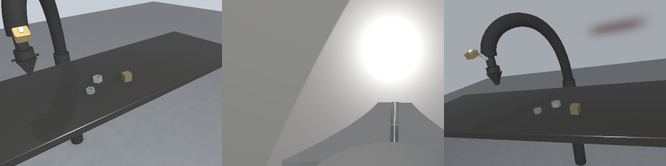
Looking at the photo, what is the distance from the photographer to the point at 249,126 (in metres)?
0.351

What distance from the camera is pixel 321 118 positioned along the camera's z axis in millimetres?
336

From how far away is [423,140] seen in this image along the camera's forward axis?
0.125 m

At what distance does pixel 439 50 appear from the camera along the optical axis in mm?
291

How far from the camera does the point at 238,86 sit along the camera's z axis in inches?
13.20
